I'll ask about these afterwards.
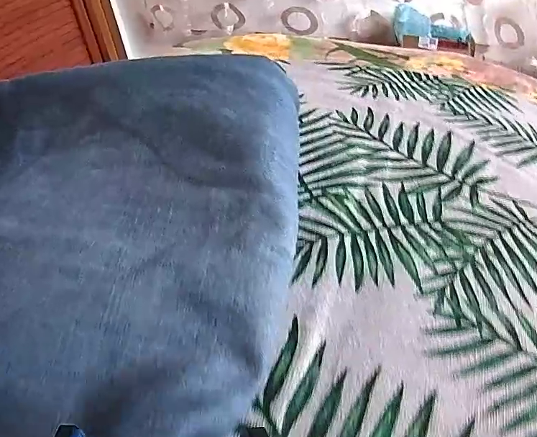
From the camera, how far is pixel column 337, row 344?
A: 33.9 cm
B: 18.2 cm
B
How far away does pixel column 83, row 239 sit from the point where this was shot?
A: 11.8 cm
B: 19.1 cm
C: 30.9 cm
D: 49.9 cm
B
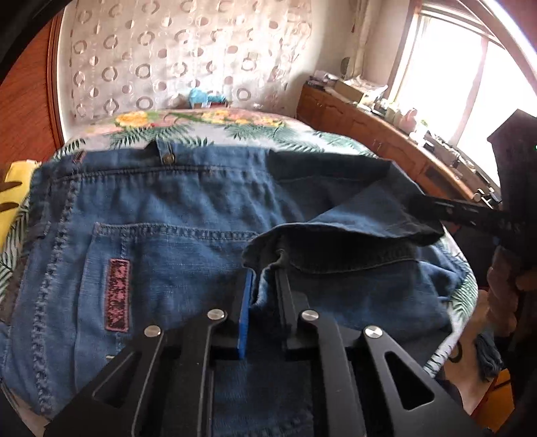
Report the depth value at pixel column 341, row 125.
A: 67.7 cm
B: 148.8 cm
B
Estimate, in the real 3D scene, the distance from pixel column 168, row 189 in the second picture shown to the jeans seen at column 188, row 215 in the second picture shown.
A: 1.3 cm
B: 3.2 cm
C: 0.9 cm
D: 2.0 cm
B
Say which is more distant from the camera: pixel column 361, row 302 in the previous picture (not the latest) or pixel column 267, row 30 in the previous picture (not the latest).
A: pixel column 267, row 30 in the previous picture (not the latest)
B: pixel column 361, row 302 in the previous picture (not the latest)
A
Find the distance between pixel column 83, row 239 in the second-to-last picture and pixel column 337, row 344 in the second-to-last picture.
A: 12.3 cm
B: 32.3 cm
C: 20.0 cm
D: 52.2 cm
A
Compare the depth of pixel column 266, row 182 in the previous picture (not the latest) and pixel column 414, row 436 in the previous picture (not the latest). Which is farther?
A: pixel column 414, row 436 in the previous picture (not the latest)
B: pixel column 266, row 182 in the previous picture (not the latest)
B
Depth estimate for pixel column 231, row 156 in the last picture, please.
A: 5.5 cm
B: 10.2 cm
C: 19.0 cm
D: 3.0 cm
C
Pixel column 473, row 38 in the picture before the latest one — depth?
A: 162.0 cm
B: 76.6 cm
A
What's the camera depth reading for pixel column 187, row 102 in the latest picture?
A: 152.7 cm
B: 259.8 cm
A
